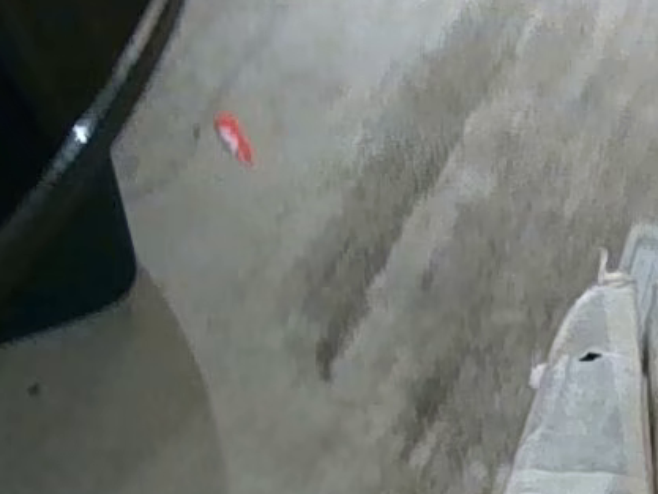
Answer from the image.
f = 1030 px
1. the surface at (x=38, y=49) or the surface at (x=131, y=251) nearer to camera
surface at (x=38, y=49)
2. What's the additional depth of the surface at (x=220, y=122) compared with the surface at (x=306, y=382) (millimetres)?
193
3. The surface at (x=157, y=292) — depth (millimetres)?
912
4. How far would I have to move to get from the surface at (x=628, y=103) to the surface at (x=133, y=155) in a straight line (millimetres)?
466
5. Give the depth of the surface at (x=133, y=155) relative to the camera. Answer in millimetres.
1010
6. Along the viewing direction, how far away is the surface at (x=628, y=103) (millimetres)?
972
